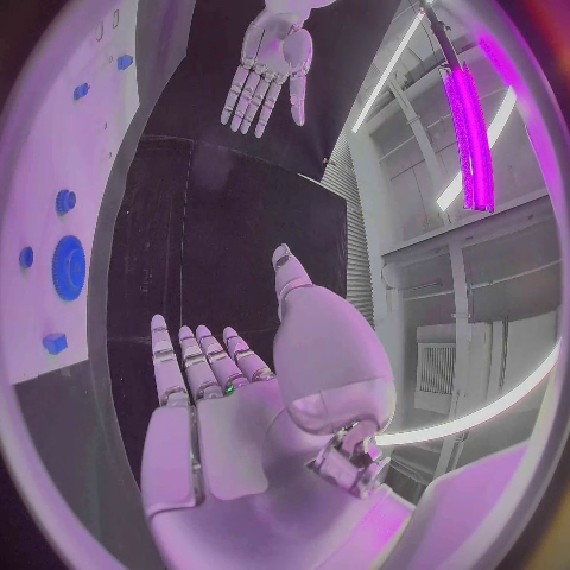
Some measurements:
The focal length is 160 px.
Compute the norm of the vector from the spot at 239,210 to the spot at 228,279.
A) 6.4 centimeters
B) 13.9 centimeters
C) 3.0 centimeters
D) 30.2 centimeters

D

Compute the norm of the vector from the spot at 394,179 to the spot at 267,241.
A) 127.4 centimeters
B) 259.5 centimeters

B

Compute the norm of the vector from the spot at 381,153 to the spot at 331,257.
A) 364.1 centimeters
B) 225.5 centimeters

B

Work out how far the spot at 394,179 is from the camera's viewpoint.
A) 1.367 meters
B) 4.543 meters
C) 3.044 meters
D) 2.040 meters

D

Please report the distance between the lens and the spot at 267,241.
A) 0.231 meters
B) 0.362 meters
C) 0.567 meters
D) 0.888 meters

D

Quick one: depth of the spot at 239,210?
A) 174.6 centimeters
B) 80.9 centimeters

B

